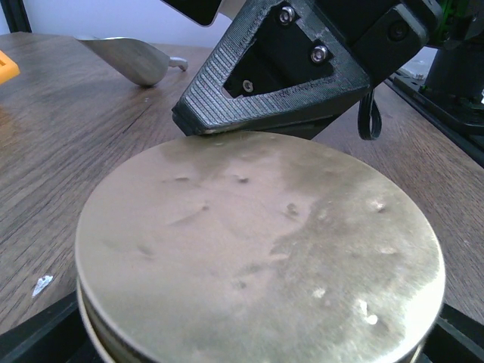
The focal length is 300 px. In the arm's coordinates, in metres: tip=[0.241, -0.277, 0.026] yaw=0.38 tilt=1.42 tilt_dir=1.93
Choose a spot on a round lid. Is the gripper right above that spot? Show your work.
Round lid: pixel (254, 247)
Going straight down, the gripper lands at: (246, 292)
Gap right in the picture ≈ -0.001 m
Gap up in the picture ≈ -0.014 m (measured in the arm's xy plane; from this camera angle, the point appears above the landing spot)
Picture right, in the arm's axes = (cos(yaw), sin(yaw)) = (cos(0.38), sin(0.38)) = (0.929, 0.371)
Picture up, in the arm's axes = (-sin(yaw), cos(yaw)) = (-0.371, 0.929)
Move = gap right · picture right + gap up · picture up = -0.001 · (0.929, 0.371) + (-0.014) · (-0.371, 0.929) = (0.004, -0.013) m
Target = tip + move = (0.241, -0.277) + (0.004, -0.013) = (0.245, -0.290) m
Length of the move = √(0.004² + (-0.013)²) = 0.014 m
Lined up (within 0.02 m)? 0.014 < 0.02, so yes
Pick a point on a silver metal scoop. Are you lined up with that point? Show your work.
Silver metal scoop: pixel (134, 58)
Going straight down, the gripper lands at: (246, 292)
Gap right in the picture ≈ -0.117 m
Gap up in the picture ≈ 0.273 m
Picture right, in the arm's axes = (cos(yaw), sin(yaw)) = (cos(0.38), sin(0.38)) = (0.929, 0.371)
Picture up, in the arm's axes = (-sin(yaw), cos(yaw)) = (-0.371, 0.929)
Move = gap right · picture right + gap up · picture up = -0.117 · (0.929, 0.371) + 0.273 · (-0.371, 0.929) = (-0.210, 0.210) m
Target = tip + move = (0.241, -0.277) + (-0.210, 0.210) = (0.031, -0.067) m
Length of the move = √((-0.210)² + 0.210²) = 0.297 m
Lined up (within 0.02 m)? 0.297 ≥ 0.02, so no
